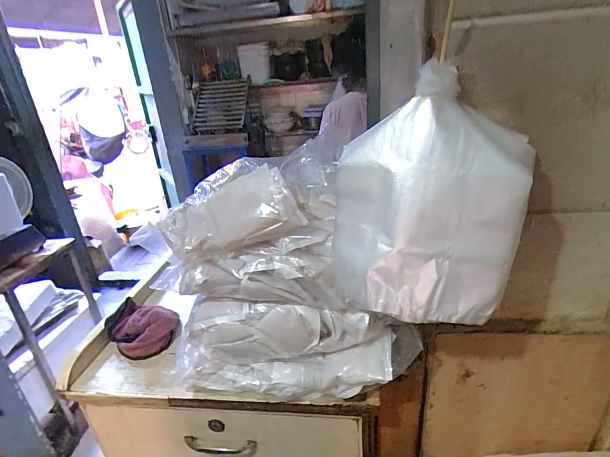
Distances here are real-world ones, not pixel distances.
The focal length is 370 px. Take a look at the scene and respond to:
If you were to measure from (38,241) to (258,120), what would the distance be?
1297 millimetres

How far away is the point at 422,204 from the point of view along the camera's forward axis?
369mm

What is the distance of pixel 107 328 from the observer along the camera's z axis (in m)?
0.70

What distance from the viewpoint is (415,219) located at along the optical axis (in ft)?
1.22

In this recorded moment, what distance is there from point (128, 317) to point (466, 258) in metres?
0.62

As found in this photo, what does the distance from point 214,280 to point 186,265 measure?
5.4 centimetres

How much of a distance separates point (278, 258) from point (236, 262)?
0.217 ft

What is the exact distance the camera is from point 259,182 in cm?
49.7

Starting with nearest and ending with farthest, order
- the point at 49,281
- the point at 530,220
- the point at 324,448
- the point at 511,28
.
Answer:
the point at 511,28 → the point at 530,220 → the point at 324,448 → the point at 49,281

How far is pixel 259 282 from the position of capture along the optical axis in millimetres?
507

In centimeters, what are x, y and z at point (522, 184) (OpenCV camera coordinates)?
(20.8, -4.2, 35.3)

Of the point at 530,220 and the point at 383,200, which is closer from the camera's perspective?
the point at 383,200

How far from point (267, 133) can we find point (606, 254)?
2.43 metres

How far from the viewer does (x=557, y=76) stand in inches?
13.63

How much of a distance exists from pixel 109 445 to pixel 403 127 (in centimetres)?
70.5

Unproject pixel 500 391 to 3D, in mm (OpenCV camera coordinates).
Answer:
(272, 227, 516)

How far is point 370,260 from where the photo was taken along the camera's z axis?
398mm

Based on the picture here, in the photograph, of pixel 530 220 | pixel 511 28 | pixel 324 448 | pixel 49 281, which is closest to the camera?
pixel 511 28

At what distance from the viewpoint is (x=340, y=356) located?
1.731 ft

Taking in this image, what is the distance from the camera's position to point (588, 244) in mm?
443

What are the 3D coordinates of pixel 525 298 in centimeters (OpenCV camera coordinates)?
(28.7, 9.2, 48.2)

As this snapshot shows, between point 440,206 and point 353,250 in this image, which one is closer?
point 440,206

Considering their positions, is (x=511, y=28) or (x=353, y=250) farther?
(x=353, y=250)
